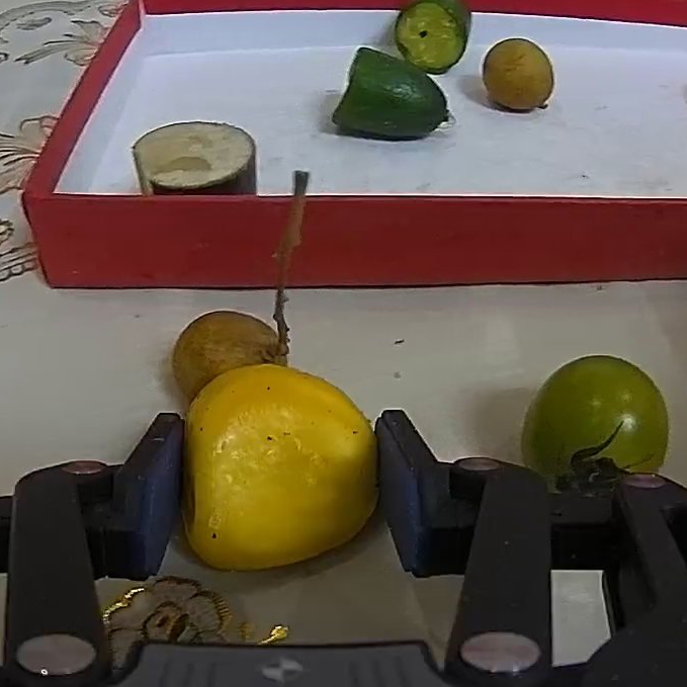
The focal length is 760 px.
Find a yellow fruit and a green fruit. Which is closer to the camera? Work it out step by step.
Yellow fruit: at (277, 446), depth: about 13.4 cm
Green fruit: at (390, 99), depth: about 26.9 cm
Comparison: 13.4 < 26.9
Closer to the camera: yellow fruit
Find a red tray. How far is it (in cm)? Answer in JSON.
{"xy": [97, 241], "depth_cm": 21.0}
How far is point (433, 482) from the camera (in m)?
0.107
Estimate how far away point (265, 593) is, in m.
0.142
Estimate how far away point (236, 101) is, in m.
0.316
